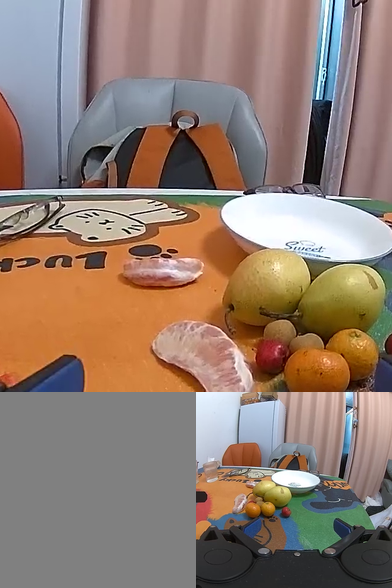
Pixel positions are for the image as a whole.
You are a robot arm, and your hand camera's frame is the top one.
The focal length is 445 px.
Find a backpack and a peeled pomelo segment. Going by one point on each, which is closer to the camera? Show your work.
Backpack: pixel (177, 157), depth ≈ 93.3 cm
Peeled pomelo segment: pixel (208, 364), depth ≈ 29.5 cm
Compare the depths: 29.5 < 93.3
Answer: peeled pomelo segment
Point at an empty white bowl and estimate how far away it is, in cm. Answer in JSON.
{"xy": [309, 233], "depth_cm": 54.7}
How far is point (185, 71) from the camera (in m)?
1.59
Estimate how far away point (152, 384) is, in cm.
29.0
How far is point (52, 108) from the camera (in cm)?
111.8
